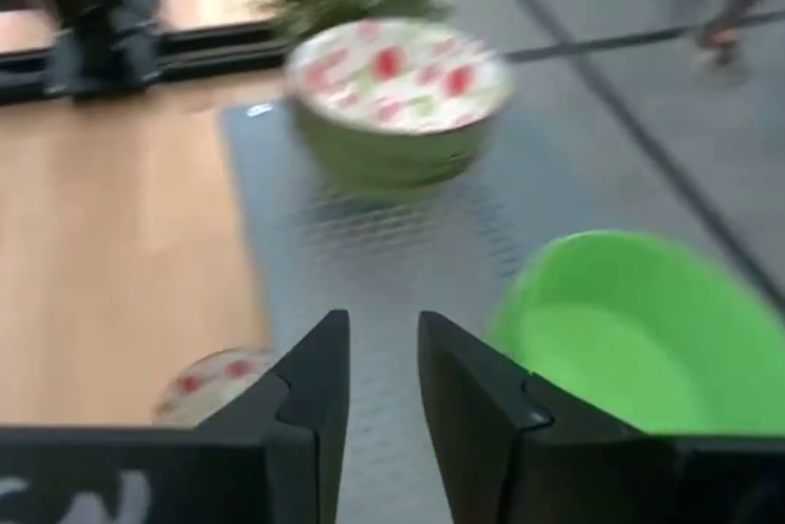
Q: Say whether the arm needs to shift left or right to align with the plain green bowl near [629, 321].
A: right
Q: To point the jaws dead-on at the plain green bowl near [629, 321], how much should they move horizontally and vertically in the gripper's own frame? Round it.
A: right: 15 cm, then down: 6 cm
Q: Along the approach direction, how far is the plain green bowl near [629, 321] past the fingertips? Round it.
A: 13 cm
